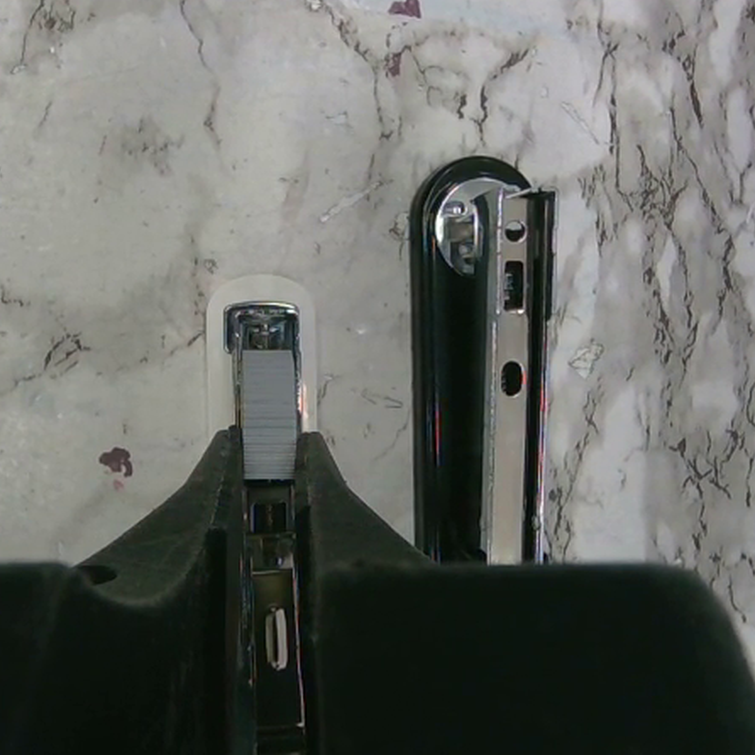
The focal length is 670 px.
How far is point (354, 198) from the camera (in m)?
0.189
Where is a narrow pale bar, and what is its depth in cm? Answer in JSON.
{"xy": [263, 300], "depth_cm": 17.6}
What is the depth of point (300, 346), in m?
0.181
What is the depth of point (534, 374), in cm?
17.1
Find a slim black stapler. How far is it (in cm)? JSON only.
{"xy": [481, 373], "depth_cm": 17.1}
